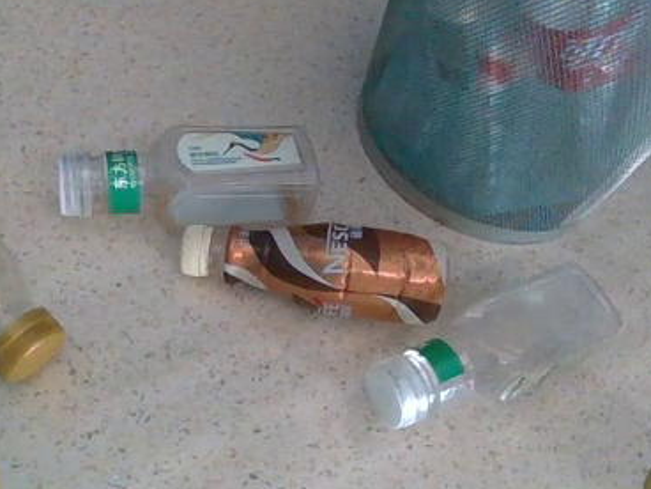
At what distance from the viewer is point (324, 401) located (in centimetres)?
41.7

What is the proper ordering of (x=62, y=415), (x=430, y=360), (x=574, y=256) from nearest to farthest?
(x=62, y=415) → (x=430, y=360) → (x=574, y=256)

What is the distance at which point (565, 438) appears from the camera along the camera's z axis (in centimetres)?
44.6

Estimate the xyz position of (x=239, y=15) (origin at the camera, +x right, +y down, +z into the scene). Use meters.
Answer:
(-0.076, -0.203, 0.610)

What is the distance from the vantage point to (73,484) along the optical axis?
35.3 centimetres

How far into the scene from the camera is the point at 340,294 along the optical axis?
41.6cm

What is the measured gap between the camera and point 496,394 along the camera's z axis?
1.350ft

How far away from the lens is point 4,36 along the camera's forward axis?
0.522 metres

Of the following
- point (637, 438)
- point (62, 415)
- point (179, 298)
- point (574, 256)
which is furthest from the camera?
point (574, 256)

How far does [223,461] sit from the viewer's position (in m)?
0.380

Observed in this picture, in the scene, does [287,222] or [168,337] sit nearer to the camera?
[168,337]

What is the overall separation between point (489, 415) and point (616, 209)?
24.7 cm

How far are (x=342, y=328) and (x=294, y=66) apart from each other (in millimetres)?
251

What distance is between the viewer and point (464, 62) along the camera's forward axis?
42.7cm

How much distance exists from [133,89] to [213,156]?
140 millimetres

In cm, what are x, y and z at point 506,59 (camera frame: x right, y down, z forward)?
(10.6, -10.8, 40.6)

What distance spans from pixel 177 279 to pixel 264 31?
270mm

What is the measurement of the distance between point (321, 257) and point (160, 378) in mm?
118

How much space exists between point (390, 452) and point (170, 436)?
12.9 centimetres

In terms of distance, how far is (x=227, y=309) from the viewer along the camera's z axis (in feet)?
1.430

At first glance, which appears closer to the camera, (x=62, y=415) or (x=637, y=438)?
(x=62, y=415)

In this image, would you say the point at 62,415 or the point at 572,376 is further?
the point at 572,376

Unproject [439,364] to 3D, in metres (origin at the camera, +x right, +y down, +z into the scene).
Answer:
(0.065, 0.069, 0.398)
